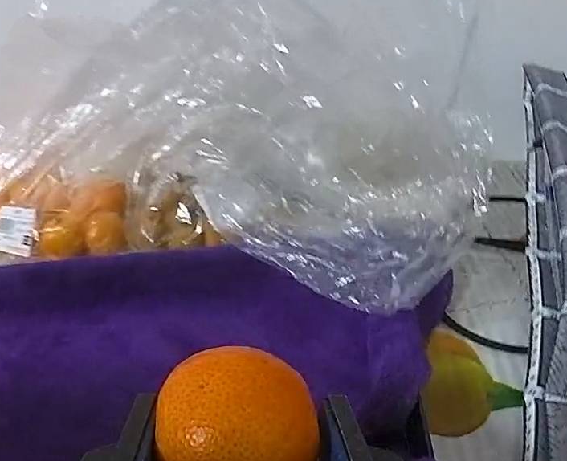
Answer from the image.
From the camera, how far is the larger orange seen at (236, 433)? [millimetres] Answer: It's about 91 mm away.
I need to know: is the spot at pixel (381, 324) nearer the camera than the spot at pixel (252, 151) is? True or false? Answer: true
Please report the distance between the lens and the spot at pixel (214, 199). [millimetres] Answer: It's roughly 279 mm from the lens.
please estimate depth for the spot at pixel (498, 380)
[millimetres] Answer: Somewhere near 217 mm.
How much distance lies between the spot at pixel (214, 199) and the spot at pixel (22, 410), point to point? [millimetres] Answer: It's about 157 mm.
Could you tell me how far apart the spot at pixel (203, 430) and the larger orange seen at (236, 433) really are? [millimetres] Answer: Around 7 mm, point to point.
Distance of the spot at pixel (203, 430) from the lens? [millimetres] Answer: That's 91 mm.
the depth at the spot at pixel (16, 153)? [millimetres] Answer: It's about 370 mm away.
